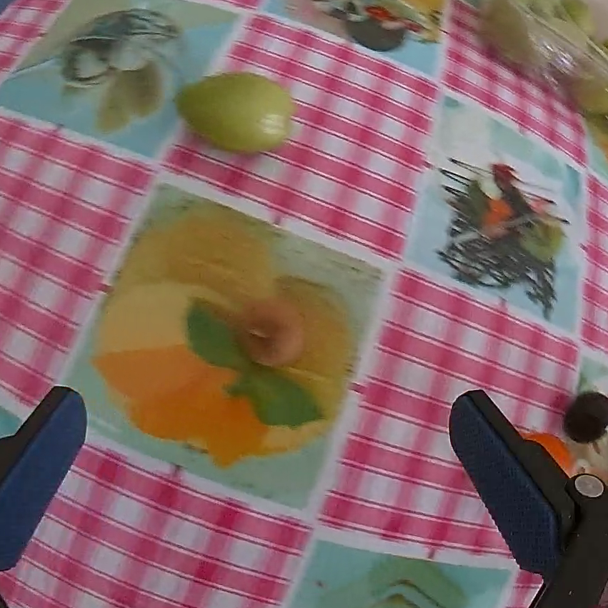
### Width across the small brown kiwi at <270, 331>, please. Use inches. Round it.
1 inch

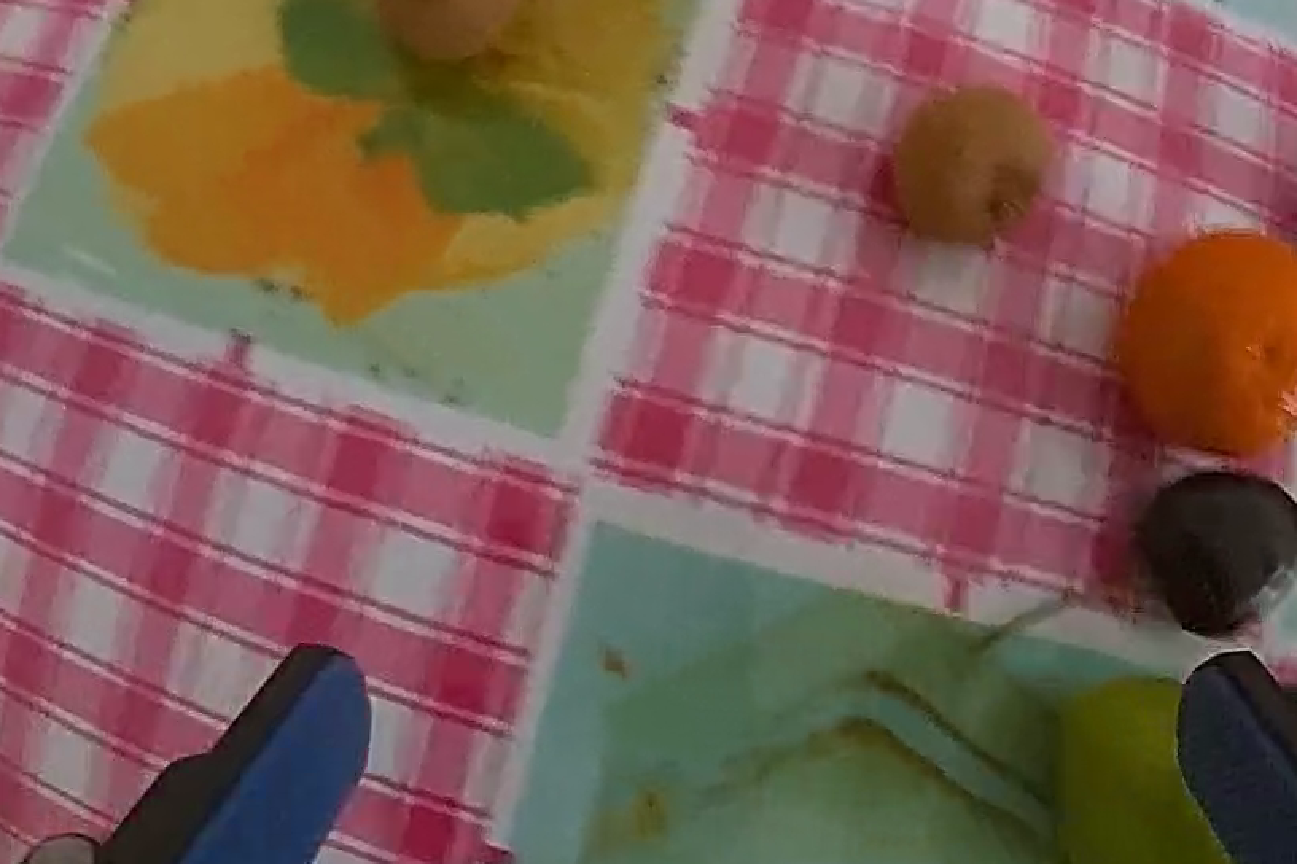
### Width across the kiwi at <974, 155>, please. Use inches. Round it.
1 inch

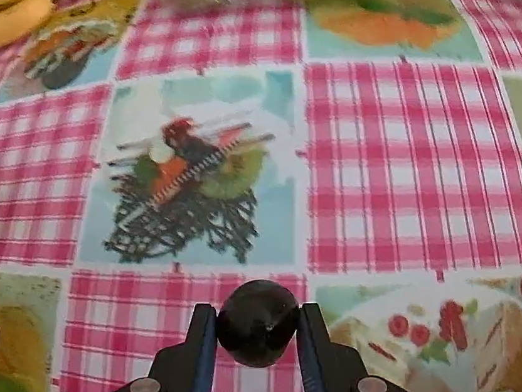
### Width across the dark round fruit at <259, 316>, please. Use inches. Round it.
1 inch

